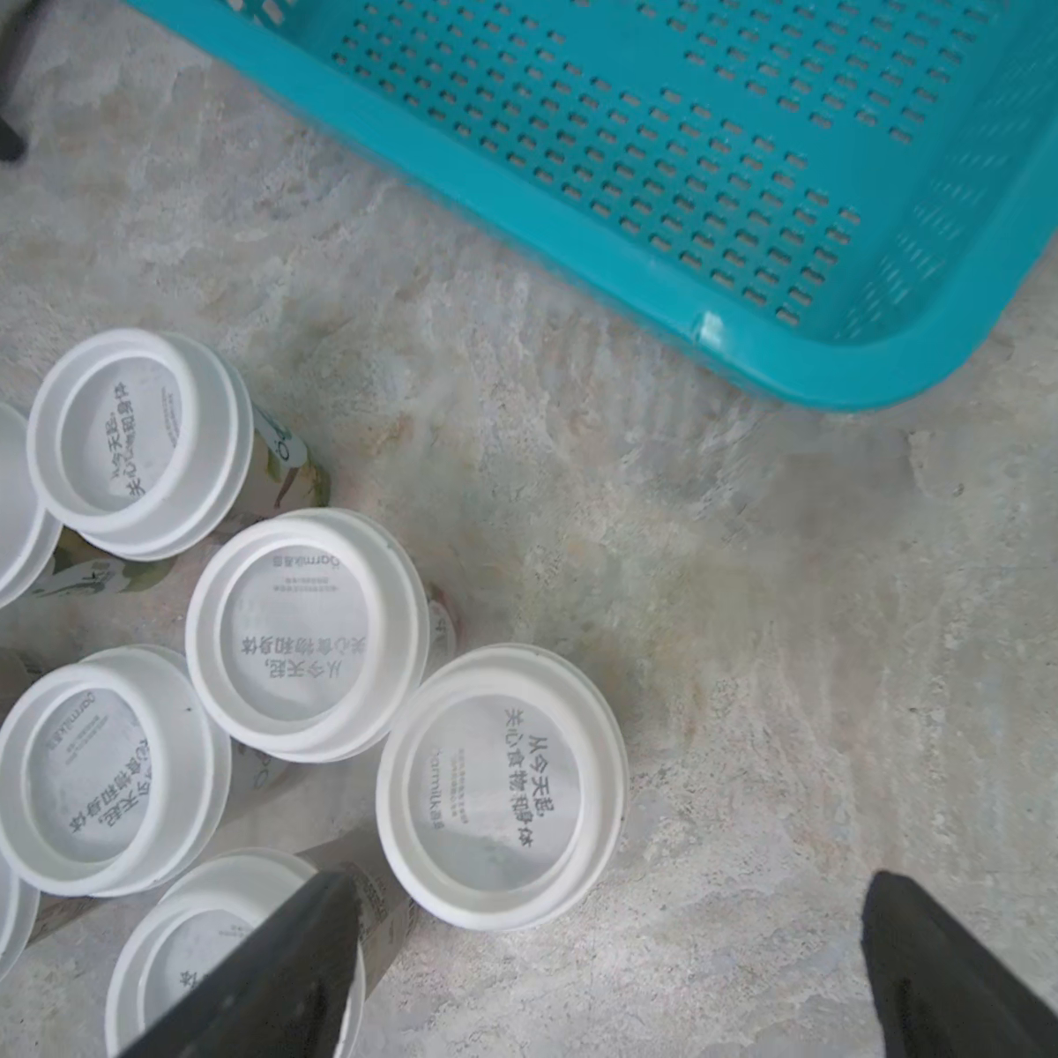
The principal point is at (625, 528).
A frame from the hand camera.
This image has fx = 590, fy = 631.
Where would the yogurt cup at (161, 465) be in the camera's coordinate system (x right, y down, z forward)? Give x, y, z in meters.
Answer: (-0.147, -0.028, 0.194)
